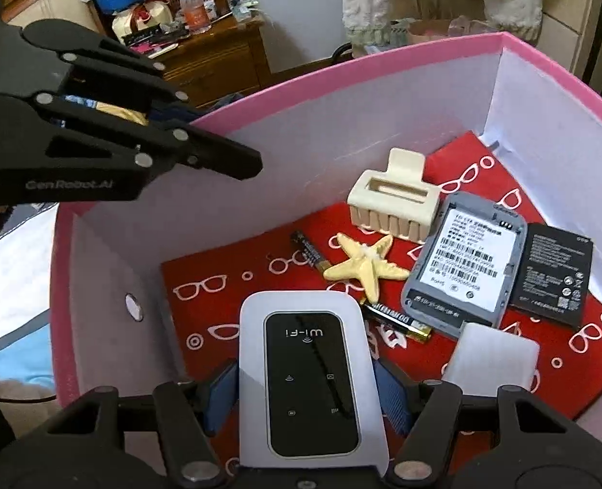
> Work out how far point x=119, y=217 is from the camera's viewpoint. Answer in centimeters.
18.5
